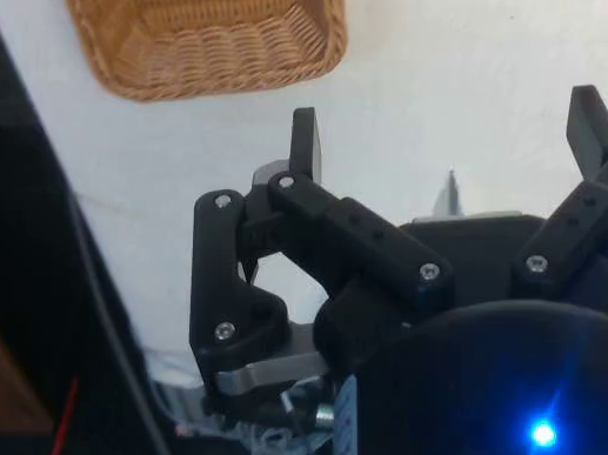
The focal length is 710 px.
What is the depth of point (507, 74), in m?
0.624
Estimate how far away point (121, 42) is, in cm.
55.2
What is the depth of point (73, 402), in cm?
179.8
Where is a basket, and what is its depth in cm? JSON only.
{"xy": [189, 7], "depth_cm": 56.0}
